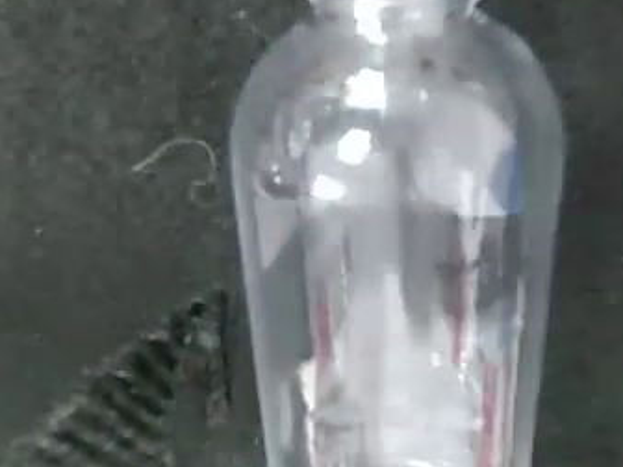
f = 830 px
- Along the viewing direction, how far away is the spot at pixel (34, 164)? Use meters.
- ~0.146 meters.
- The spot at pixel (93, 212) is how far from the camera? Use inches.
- ~5.8 inches.
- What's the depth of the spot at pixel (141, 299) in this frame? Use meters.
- ~0.156 meters.
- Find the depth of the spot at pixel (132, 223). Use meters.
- ~0.147 meters.
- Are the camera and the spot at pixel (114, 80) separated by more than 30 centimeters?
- No.
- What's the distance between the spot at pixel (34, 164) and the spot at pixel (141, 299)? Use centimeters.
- ~3.1 centimeters.
